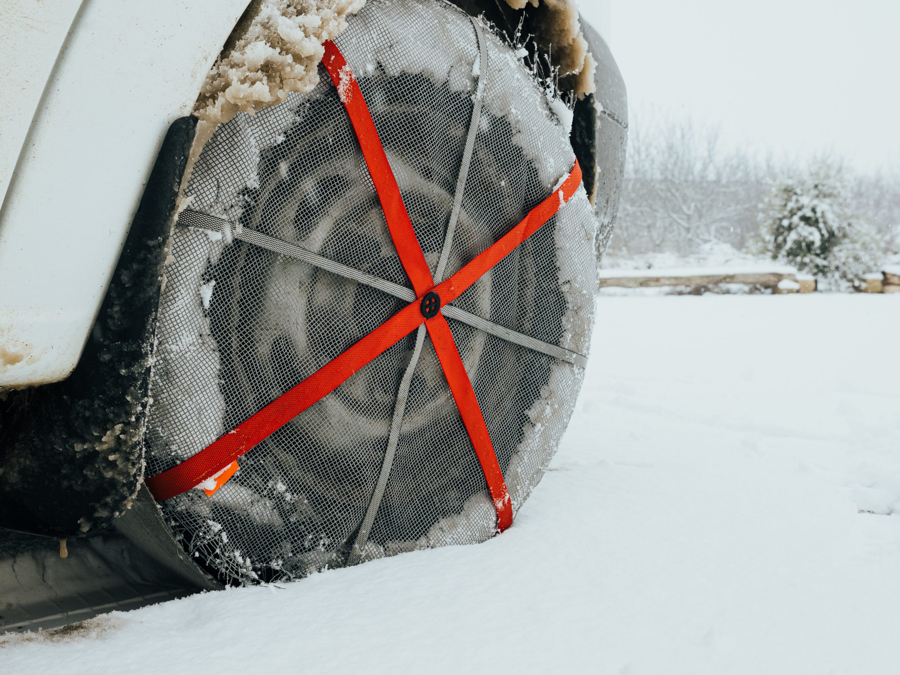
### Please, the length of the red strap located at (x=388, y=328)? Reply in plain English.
Along its longest axis, the red strap located at (x=388, y=328) measures 61.1 cm.

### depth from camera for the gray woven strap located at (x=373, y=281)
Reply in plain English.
Along the camera's viewing axis, the gray woven strap located at (x=373, y=281) is 118.6 cm out.

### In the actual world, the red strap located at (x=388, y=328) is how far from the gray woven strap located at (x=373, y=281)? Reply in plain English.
The vector from the red strap located at (x=388, y=328) to the gray woven strap located at (x=373, y=281) has a length of 5.9 cm.

